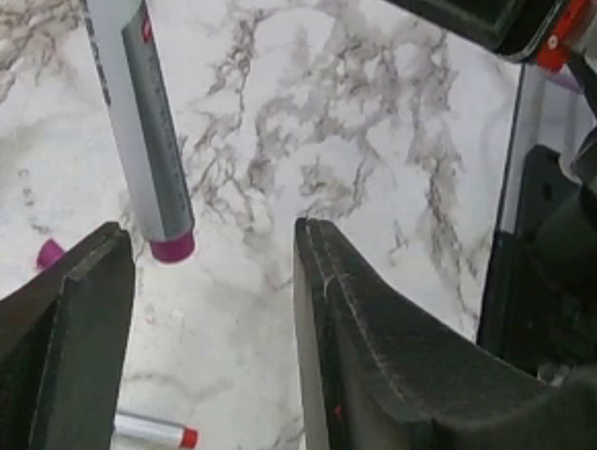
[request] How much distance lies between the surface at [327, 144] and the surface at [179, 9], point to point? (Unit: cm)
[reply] Approx. 14.2 cm.
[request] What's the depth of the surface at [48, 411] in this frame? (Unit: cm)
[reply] Approx. 8.9 cm.
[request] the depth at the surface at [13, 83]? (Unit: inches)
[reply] Approx. 18.2 in.
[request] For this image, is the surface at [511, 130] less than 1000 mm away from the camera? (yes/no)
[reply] Yes.
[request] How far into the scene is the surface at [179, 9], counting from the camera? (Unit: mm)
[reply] Approx. 546 mm.
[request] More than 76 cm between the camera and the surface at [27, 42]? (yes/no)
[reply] No.
